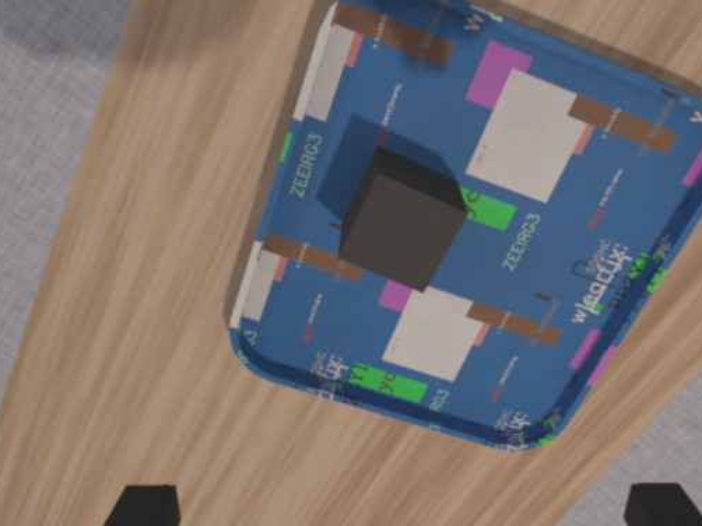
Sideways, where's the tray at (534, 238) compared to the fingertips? Right: 6.7cm.
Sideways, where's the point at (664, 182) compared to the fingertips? Right: 11.7cm.
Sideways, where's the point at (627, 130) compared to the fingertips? Right: 9.8cm.
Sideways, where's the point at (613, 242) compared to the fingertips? Right: 10.1cm.
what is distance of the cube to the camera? 25.3cm.
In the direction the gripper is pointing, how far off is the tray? 16.7cm.
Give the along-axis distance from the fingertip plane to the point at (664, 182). 16.5cm.
